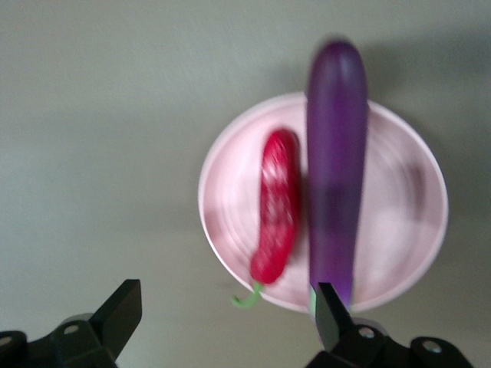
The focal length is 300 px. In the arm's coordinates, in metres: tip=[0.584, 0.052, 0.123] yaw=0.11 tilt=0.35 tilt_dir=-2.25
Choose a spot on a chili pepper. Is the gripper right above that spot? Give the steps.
Chili pepper: pixel (280, 205)
Spot straight below the gripper: (262, 228)
Offset right in the image ≈ 0.014 m
Offset up in the image ≈ 0.022 m
Image right, in the arm's axes = (cos(yaw), sin(yaw)) = (cos(0.11), sin(0.11)) = (0.994, 0.110)
Image up, in the arm's axes = (-sin(yaw), cos(yaw)) = (-0.110, 0.994)
Move = offset right × image right + offset up × image up = 0.014 × (0.994, 0.110) + 0.022 × (-0.110, 0.994) = (0.011, 0.023) m
New position = tip + move = (0.584, 0.052) + (0.011, 0.023) = (0.595, 0.075) m
Length of the move = √(0.011² + 0.023²) = 0.025 m
Lined up (within 0.02 m)? 0.025 ≥ 0.02, so no
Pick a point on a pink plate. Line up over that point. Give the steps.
Pink plate: pixel (404, 202)
Spot straight below the gripper: (262, 228)
Offset right in the image ≈ 0.112 m
Offset up in the image ≈ 0.020 m
Image right, in the arm's axes = (cos(yaw), sin(yaw)) = (cos(0.11), sin(0.11)) = (0.994, 0.110)
Image up, in the arm's axes = (-sin(yaw), cos(yaw)) = (-0.110, 0.994)
Move = offset right × image right + offset up × image up = 0.112 × (0.994, 0.110) + 0.020 × (-0.110, 0.994) = (0.109, 0.032) m
New position = tip + move = (0.584, 0.052) + (0.109, 0.032) = (0.693, 0.084) m
Length of the move = √(0.109² + 0.032²) = 0.114 m
Lined up before the move (within 0.02 m)? 0.114 ≥ 0.02, so no
